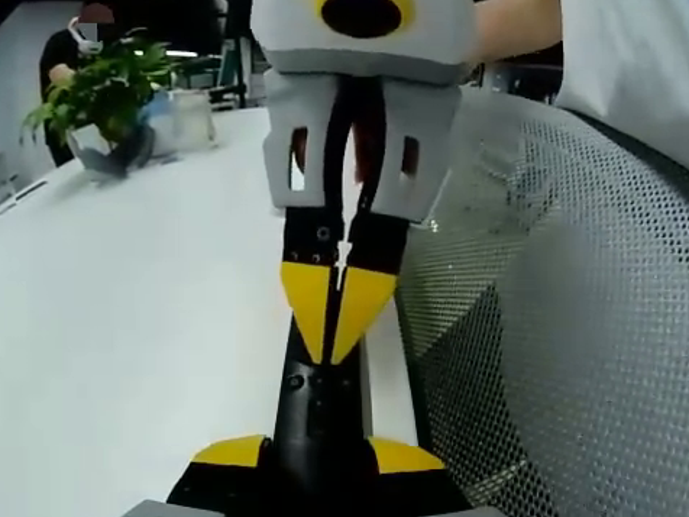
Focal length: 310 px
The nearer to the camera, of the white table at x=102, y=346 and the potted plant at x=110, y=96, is the white table.
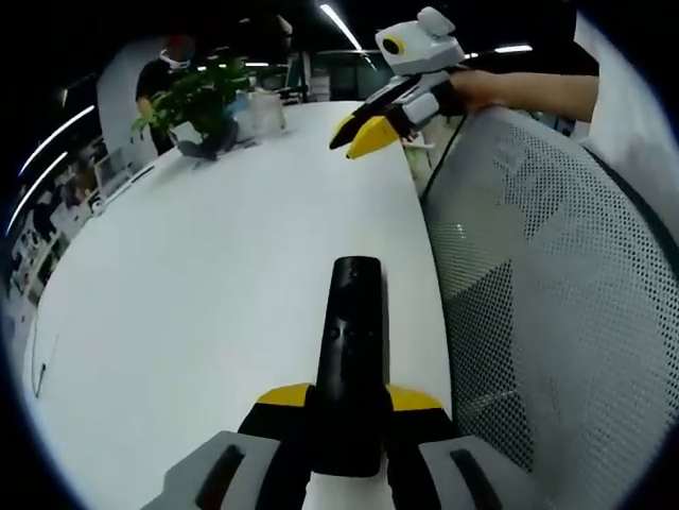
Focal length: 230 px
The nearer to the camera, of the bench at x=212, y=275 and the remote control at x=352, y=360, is the remote control.
